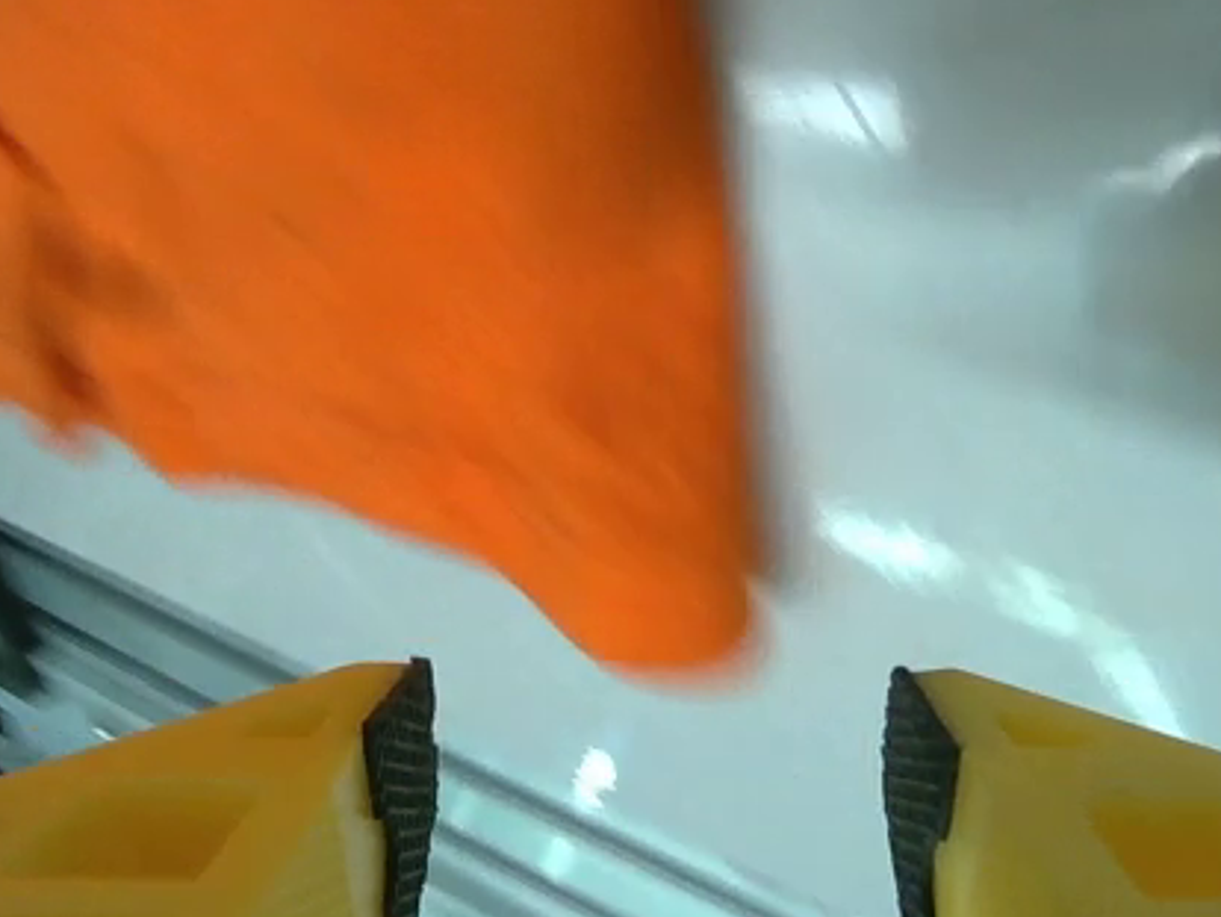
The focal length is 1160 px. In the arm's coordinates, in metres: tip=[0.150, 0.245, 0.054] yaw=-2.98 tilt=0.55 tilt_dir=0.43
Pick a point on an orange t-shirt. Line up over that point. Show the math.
Orange t-shirt: at (210, 42)
Spot straight below the gripper: (873, 415)
Gap right in the image ≈ -0.092 m
Gap up in the image ≈ 0.024 m
Image right, in the arm's axes = (cos(yaw), sin(yaw)) = (cos(-2.98), sin(-2.98)) = (-0.987, -0.161)
Image up, in the arm's axes = (-sin(yaw), cos(yaw)) = (0.161, -0.987)
Move = gap right × image right + gap up × image up = -0.092 × (-0.987, -0.161) + 0.024 × (0.161, -0.987) = (0.095, -0.009) m
Target = tip + move = (0.150, 0.245) + (0.095, -0.009) = (0.245, 0.236) m
Distance to move = √(0.095² + (-0.009)²) = 0.095 m
Lined up to begin with (within 0.02 m)? 0.095 ≥ 0.02, so no
